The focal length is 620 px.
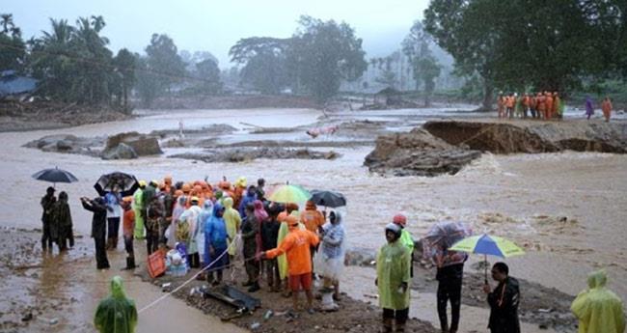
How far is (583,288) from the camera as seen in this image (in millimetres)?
9258

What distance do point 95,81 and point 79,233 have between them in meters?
55.9

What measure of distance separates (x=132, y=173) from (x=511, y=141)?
50.9ft

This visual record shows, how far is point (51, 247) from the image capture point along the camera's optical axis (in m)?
12.0

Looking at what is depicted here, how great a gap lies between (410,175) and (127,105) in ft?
189

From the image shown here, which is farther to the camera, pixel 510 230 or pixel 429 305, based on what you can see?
pixel 510 230

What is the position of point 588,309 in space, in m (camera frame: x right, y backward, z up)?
(2.45, -5.54, -1.27)

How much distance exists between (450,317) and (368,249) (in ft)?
14.0

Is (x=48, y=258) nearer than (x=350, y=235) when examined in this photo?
Yes

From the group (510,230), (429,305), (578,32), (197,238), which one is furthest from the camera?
(578,32)

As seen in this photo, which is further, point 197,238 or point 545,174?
point 545,174

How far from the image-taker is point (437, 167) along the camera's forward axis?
2184cm

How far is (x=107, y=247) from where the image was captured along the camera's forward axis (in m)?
12.0

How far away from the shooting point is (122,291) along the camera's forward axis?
5.95m

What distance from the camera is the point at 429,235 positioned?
6781 mm

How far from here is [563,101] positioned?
32.6 m

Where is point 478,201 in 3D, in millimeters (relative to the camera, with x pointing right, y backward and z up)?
(4476, -16828, -940)

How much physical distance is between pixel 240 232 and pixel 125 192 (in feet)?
13.1

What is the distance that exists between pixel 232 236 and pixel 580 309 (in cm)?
516

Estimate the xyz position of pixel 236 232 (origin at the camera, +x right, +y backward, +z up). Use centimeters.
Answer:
(-116, -937, -99)

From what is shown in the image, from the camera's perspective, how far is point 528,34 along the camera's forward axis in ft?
114

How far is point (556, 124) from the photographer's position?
2609cm

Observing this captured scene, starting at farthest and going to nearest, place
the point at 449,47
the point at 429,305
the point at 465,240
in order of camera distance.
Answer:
the point at 449,47 → the point at 429,305 → the point at 465,240
